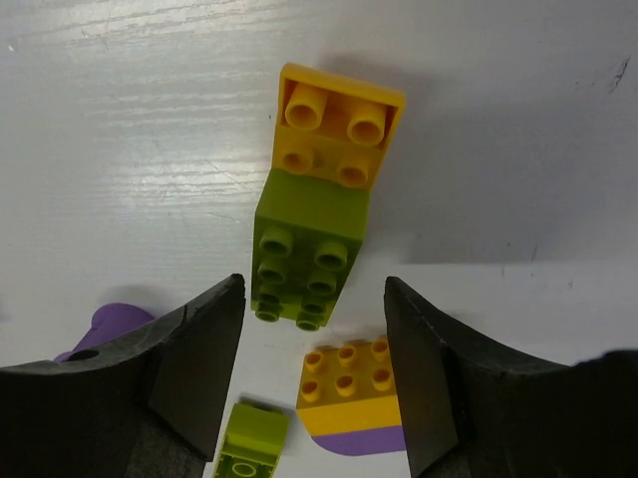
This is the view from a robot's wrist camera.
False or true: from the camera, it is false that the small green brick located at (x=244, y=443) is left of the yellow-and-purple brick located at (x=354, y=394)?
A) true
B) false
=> B
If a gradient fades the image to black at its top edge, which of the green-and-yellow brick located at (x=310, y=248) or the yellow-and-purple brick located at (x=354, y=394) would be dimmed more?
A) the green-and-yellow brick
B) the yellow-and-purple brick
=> A
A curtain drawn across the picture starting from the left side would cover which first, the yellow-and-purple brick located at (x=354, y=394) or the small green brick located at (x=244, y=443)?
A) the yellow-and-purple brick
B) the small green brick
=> B
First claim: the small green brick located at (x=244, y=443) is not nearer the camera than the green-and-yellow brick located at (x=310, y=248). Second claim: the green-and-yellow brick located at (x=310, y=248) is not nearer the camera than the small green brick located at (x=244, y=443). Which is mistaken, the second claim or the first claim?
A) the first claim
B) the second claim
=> B
